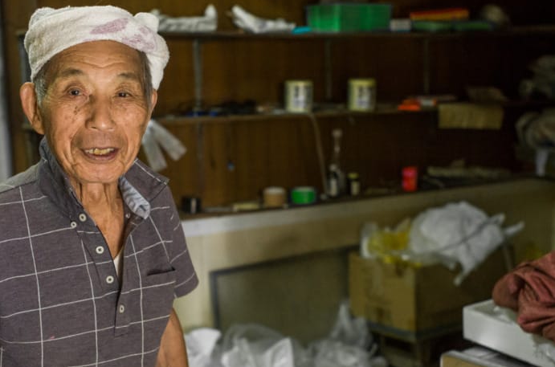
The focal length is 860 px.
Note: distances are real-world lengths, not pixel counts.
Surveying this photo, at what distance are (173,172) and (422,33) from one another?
4.97 feet

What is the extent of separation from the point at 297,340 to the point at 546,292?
2241 mm

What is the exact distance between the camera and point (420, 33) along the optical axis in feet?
14.6

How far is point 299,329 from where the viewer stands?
4.26 metres

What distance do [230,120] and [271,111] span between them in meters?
0.25

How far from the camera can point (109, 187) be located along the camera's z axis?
1672 mm

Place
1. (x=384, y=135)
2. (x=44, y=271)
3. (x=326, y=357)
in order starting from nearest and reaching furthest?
1. (x=44, y=271)
2. (x=326, y=357)
3. (x=384, y=135)

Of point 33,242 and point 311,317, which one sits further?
point 311,317

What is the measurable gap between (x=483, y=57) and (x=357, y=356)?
2183mm

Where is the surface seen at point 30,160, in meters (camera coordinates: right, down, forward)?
(-1.06, -0.10, 3.71)

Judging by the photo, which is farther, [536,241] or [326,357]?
[536,241]

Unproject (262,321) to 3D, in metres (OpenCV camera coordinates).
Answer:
(-0.07, 0.67, 4.10)

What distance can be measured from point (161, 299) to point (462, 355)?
83 centimetres

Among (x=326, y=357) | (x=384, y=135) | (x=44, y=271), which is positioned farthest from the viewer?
(x=384, y=135)

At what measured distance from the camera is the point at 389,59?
469 cm

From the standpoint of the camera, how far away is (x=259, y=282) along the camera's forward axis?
13.4 feet

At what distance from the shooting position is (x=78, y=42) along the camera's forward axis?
155cm

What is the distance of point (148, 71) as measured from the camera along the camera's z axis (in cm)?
169

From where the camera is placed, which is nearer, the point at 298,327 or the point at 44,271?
the point at 44,271

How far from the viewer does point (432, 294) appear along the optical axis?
391 cm

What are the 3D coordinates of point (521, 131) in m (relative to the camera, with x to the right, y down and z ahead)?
(1.46, -0.31, 5.15)

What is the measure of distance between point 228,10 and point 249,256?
1.14 metres

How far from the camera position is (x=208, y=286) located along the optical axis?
12.7ft
